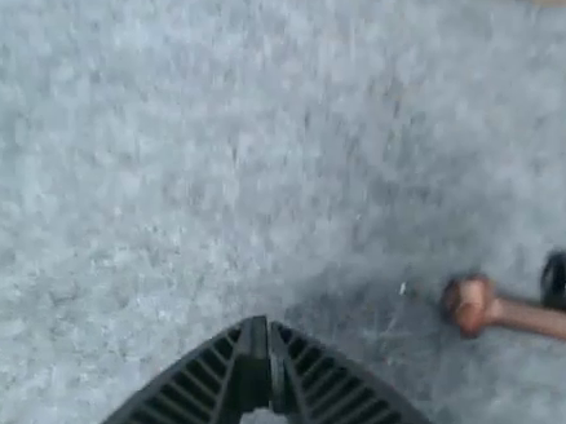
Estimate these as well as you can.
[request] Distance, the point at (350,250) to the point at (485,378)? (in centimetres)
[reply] 5.7
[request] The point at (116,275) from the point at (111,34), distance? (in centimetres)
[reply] 9.0
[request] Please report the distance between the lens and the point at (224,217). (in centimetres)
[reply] 19.1
